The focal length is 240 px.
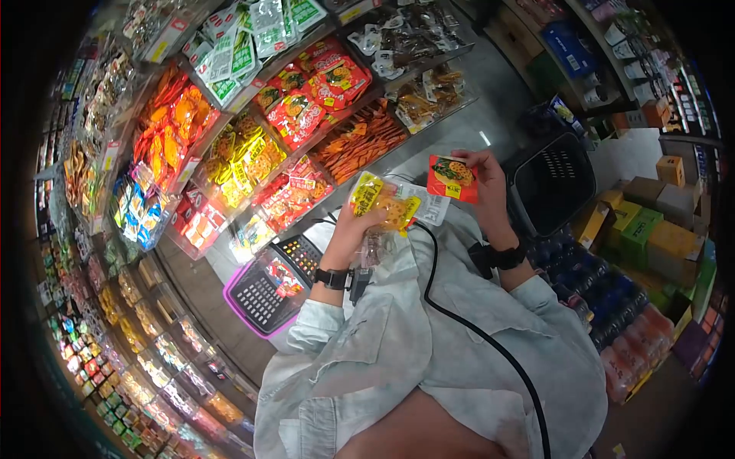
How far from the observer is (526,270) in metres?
0.354

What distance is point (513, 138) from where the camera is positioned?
3.842 ft

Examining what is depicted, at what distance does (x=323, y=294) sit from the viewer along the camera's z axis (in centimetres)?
40.8

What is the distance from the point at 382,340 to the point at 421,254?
20.9cm

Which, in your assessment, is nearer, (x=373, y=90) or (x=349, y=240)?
(x=349, y=240)

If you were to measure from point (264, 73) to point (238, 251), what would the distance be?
2.504ft

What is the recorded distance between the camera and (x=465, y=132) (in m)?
1.232

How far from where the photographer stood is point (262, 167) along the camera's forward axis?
2.025 feet

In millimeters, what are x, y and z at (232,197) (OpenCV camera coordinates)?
(-469, -121, 663)

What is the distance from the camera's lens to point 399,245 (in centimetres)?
48.0

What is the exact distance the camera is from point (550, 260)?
1068 mm

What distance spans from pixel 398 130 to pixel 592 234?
1.244 metres

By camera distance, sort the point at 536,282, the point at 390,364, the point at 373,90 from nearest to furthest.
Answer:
the point at 390,364 < the point at 536,282 < the point at 373,90

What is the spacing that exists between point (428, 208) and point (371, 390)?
30.1cm

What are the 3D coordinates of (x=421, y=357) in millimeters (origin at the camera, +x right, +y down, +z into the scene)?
(49, 130, 222)

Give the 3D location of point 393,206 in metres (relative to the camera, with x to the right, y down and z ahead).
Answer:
(0.030, -0.047, 0.385)

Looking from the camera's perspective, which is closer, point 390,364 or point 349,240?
point 390,364

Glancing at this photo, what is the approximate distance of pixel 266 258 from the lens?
1.559 m

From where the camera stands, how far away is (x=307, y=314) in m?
0.395

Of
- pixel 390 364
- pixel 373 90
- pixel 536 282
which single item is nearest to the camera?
pixel 390 364

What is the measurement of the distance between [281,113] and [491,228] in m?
0.567

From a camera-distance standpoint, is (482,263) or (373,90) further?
(373,90)

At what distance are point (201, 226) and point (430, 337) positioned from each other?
87.3 cm
